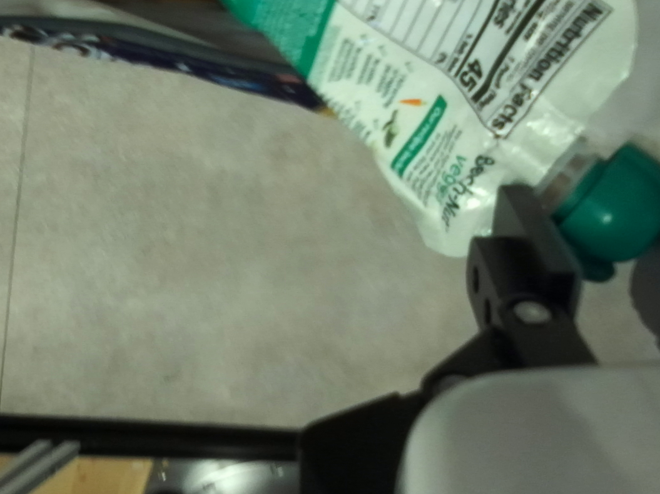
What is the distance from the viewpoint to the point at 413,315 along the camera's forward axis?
45.3 cm

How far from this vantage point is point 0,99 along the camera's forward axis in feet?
0.971

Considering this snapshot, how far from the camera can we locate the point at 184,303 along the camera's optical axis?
408mm

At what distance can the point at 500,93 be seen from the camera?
143 millimetres

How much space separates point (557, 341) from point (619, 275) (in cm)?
38.4

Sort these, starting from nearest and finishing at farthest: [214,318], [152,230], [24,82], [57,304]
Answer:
1. [24,82]
2. [152,230]
3. [57,304]
4. [214,318]

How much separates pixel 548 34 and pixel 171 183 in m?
0.246

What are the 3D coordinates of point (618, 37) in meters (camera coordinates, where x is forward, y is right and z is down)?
(0.130, 0.056, -0.041)

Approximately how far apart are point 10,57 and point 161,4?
9.1 cm

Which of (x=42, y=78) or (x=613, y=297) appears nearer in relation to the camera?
(x=42, y=78)

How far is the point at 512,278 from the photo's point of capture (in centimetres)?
13.3

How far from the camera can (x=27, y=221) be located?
1.134 ft

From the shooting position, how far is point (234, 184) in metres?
0.352

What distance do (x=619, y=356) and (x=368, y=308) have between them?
8.76 inches

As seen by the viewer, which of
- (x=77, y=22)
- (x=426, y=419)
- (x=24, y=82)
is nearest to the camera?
(x=426, y=419)

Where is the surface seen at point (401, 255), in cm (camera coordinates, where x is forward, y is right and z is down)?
(41.1, 4.4, 0.5)

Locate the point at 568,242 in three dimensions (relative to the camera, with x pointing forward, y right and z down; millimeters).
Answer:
(144, 51, -1)

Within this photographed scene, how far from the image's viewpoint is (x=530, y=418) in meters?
0.078

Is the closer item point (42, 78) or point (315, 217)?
point (42, 78)

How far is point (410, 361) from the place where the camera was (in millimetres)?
487

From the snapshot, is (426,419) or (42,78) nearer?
(426,419)

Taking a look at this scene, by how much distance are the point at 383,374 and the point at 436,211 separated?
0.346 m

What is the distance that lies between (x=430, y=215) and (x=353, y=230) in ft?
0.739
